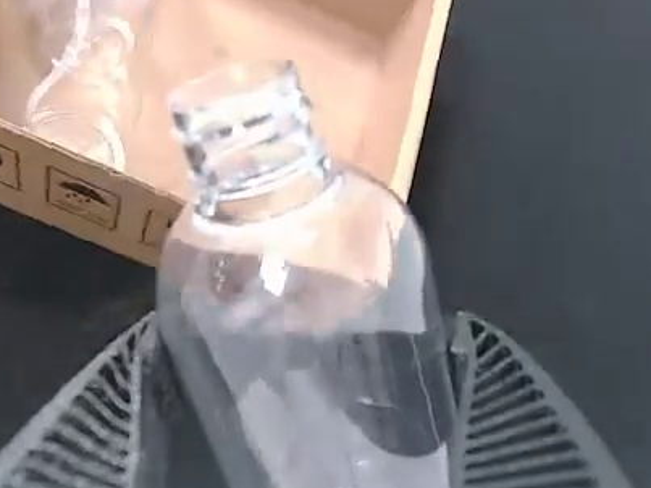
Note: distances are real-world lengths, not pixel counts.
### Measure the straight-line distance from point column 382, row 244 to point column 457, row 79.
approximately 23.2 centimeters

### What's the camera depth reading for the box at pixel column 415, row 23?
approximately 28.0 centimeters

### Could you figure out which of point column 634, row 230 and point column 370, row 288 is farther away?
point column 634, row 230

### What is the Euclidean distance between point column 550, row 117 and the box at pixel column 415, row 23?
approximately 8.8 centimeters

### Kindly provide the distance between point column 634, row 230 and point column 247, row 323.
approximately 25.8 centimeters

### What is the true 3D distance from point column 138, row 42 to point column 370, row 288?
approximately 19.9 centimeters

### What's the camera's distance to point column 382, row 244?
approximately 10.7 centimeters

